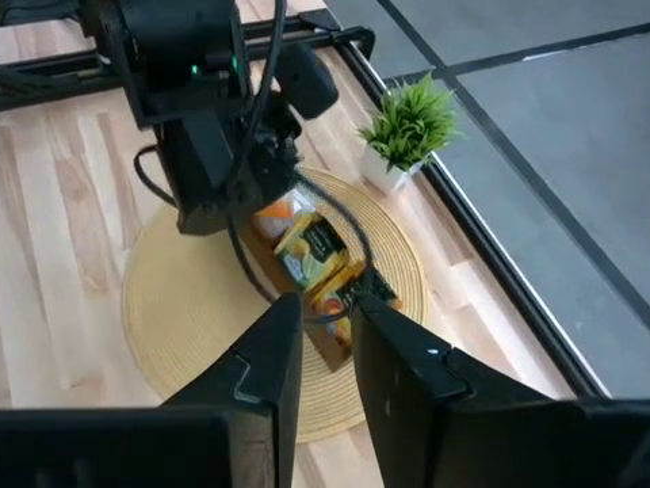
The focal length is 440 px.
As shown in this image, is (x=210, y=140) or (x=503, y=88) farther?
(x=503, y=88)

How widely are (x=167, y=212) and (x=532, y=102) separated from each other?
2.122 m

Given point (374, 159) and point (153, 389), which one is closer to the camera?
point (153, 389)

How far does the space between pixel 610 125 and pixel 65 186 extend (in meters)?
2.425

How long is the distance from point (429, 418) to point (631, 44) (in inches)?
128.77

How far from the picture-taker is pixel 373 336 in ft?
0.308

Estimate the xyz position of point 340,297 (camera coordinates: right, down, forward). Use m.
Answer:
(0.015, 0.056, 0.468)

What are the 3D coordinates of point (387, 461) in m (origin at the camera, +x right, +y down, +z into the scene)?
(0.012, 0.043, 0.088)

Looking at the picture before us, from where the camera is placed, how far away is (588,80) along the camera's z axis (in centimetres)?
235.4

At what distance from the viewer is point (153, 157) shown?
1.975 ft

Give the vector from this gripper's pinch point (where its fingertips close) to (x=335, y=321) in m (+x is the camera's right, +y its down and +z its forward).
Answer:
(0.008, 0.065, 0.362)

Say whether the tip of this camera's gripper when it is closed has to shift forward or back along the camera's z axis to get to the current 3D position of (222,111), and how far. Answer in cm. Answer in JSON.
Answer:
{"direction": "forward", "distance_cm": 19.1}

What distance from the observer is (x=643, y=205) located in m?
1.974

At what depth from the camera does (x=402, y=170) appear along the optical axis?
1.892ft

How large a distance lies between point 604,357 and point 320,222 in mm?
1490

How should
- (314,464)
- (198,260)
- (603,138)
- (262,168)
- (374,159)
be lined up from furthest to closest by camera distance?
(603,138), (374,159), (198,260), (314,464), (262,168)

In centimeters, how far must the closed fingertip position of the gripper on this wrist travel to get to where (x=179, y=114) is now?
22.3

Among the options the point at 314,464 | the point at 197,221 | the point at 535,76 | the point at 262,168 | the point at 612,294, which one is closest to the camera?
the point at 197,221

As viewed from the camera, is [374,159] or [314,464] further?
[374,159]

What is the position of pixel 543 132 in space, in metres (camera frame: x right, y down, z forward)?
(1.003, -0.516, 2.094)

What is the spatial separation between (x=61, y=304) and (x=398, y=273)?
1.341 feet

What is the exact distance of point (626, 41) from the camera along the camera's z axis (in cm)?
259.7

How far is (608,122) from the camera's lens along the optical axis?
7.258 ft

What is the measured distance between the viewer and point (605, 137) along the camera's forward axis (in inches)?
84.68

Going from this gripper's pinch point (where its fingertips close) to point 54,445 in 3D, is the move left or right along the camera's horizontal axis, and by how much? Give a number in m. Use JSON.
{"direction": "left", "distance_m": 0.024}

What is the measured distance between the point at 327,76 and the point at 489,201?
157.6cm

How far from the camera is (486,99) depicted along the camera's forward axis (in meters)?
2.130
